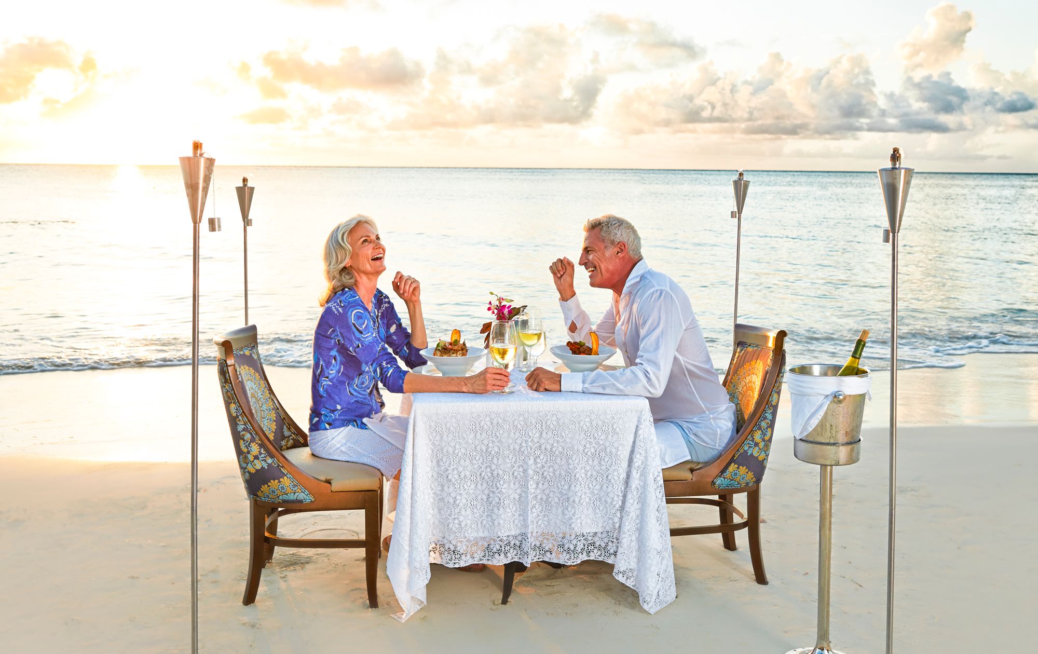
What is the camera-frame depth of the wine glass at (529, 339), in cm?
322.1
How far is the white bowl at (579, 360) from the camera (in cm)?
318.4
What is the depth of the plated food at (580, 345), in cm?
320.7
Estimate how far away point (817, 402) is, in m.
2.453
